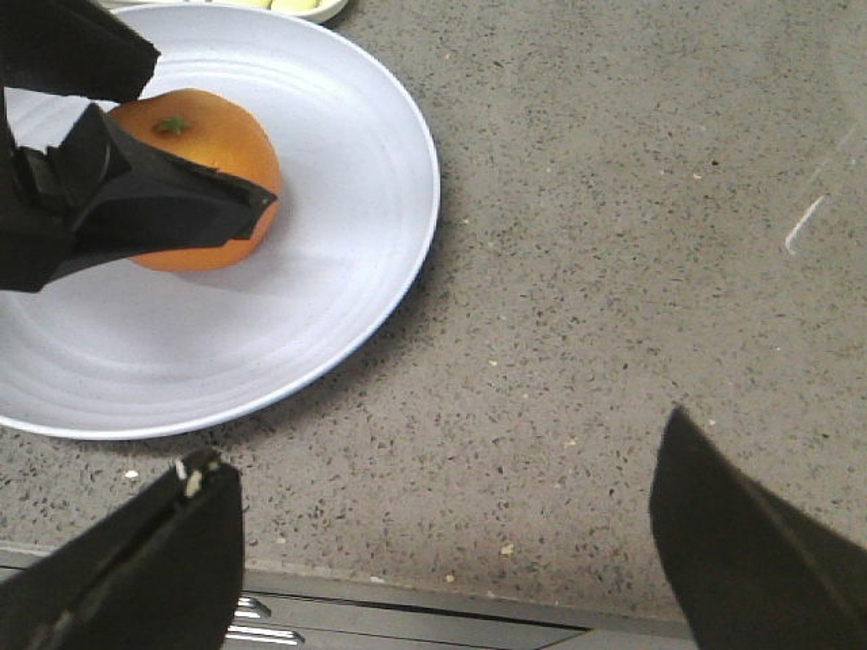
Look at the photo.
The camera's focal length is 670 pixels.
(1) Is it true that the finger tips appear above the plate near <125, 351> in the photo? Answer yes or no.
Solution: no
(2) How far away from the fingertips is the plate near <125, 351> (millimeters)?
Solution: 192 millimeters
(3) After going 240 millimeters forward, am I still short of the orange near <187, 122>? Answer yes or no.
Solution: no
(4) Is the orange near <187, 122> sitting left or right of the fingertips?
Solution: left
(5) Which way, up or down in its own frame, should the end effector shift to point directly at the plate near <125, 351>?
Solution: down
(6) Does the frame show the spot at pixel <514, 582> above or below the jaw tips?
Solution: below
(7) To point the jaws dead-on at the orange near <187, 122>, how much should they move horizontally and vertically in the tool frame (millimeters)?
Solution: left by 92 millimeters / up by 49 millimeters
